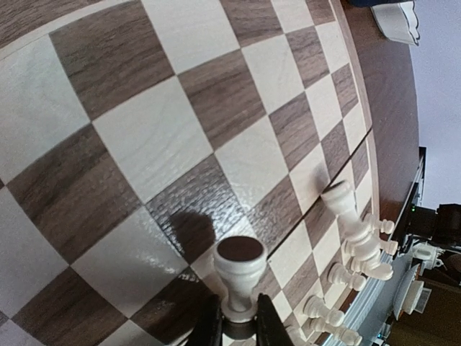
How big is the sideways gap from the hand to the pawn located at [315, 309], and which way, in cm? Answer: 5.2 cm to the right
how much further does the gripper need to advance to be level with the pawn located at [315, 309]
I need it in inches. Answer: 1.3 in
